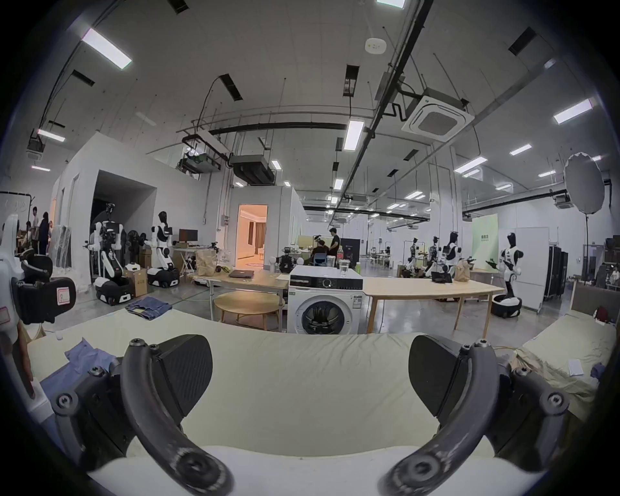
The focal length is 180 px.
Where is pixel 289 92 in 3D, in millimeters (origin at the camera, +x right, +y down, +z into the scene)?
(-554, -4272, 3821)

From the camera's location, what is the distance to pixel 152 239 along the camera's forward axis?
9.132 feet

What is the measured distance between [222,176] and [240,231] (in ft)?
7.270

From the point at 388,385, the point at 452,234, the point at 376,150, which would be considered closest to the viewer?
the point at 388,385

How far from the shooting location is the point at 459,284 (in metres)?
1.647

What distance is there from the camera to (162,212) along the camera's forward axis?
2.941 meters

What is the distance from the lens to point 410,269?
223.33 inches

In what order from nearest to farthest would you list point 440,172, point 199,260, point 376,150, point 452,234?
1. point 199,260
2. point 452,234
3. point 440,172
4. point 376,150

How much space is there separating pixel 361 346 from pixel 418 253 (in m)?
6.182

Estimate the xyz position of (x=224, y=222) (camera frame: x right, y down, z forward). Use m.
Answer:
(-3.023, -0.917, 6.013)

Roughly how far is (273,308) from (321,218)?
6963mm

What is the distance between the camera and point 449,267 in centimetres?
332.5

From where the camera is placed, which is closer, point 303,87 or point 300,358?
point 300,358

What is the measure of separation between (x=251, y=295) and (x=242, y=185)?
555.9 centimetres

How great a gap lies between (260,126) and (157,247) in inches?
133.58

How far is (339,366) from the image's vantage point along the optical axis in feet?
2.217

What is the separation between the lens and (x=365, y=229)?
8.125 m

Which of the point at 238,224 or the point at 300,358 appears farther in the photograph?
the point at 238,224

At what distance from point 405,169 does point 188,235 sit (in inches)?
372.85

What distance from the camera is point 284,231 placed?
6353 mm

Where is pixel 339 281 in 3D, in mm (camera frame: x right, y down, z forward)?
(222, 253, 1372)

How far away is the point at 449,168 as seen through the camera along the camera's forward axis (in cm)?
504.7

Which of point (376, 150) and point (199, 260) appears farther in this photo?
point (376, 150)
